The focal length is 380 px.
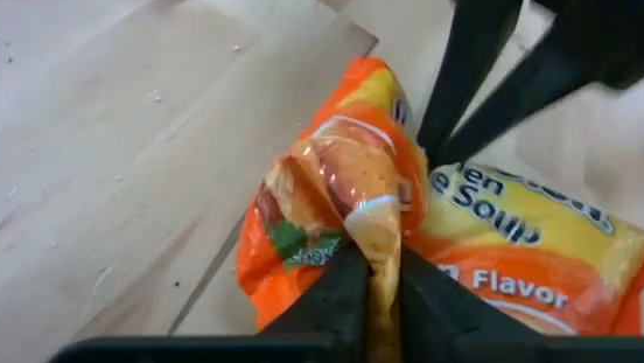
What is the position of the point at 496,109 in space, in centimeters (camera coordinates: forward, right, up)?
(11.6, 5.5, 2.3)

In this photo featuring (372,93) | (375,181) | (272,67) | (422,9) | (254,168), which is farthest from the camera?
(422,9)

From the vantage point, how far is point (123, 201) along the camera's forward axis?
0.12 m

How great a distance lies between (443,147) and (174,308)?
3.86 inches

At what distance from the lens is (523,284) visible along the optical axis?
0.317 feet

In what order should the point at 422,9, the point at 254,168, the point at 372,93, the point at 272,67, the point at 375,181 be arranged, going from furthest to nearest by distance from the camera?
the point at 422,9 → the point at 272,67 → the point at 254,168 → the point at 372,93 → the point at 375,181

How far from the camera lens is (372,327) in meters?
0.08

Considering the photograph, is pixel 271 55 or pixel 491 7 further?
pixel 271 55

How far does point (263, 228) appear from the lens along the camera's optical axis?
0.323 feet

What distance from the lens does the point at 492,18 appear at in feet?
0.36

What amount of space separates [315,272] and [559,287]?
0.07 metres

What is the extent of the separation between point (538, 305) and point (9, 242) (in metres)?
0.14

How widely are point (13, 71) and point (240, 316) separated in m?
0.11

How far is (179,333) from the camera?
0.355 feet

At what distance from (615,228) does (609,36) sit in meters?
0.06

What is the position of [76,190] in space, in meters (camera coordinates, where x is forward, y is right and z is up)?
(0.119, -0.075, -0.003)

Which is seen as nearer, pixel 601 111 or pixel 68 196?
pixel 68 196

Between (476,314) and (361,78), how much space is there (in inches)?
3.25

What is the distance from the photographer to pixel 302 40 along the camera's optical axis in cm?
18.1

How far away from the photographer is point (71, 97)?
133 mm

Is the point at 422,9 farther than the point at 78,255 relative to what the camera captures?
Yes

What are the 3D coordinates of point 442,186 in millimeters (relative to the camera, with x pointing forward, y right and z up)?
(114, 37, -1)

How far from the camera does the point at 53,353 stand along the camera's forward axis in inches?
3.88
